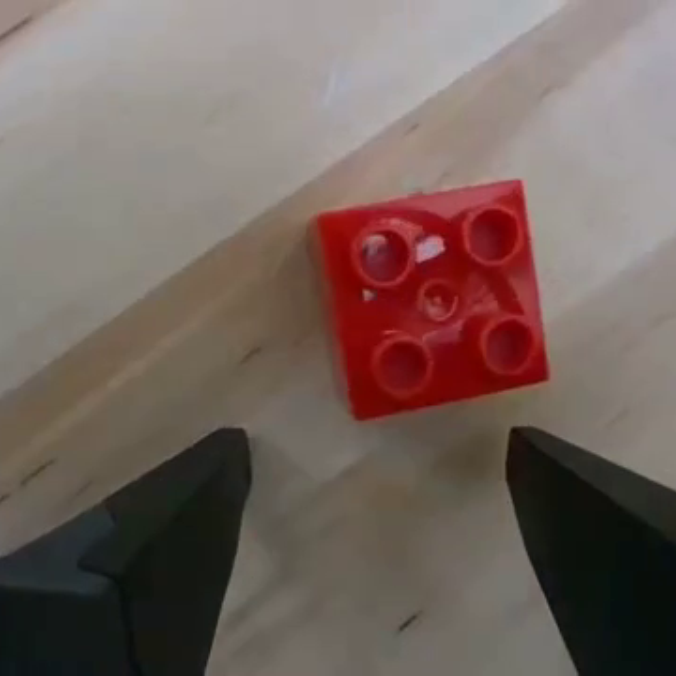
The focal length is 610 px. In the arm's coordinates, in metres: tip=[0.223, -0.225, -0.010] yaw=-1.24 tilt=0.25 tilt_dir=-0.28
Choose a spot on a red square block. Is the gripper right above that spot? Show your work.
Red square block: at (436, 299)
Where the gripper would land: (376, 446)
Offset right in the picture ≈ 0.004 m
Offset up in the picture ≈ 0.028 m
Picture right, in the arm's axes = (cos(yaw), sin(yaw)) = (cos(-1.24), sin(-1.24)) = (0.325, -0.946)
Picture up, in the arm's axes = (-sin(yaw), cos(yaw)) = (0.946, 0.325)
Move = offset right × picture right + offset up × picture up = 0.004 × (0.325, -0.946) + 0.028 × (0.946, 0.325) = (0.028, 0.005) m
Target = tip + move = (0.223, -0.225) + (0.028, 0.005) = (0.251, -0.220) m
Length of the move = √(0.028² + 0.005²) = 0.028 m
Lined up (within 0.02 m)? 0.028 ≥ 0.02, so no
